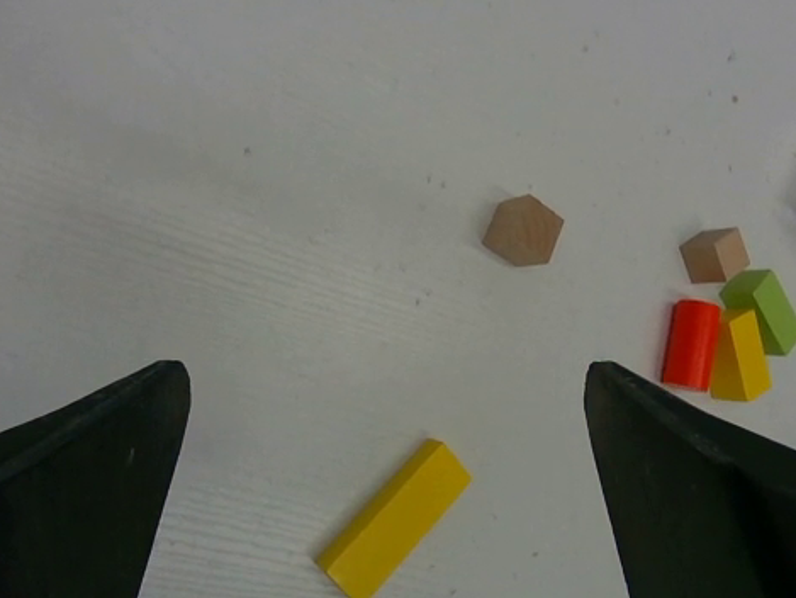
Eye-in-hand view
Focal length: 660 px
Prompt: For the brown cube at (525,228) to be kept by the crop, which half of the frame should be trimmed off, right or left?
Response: left

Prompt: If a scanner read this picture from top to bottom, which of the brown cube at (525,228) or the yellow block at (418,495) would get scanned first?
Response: the brown cube

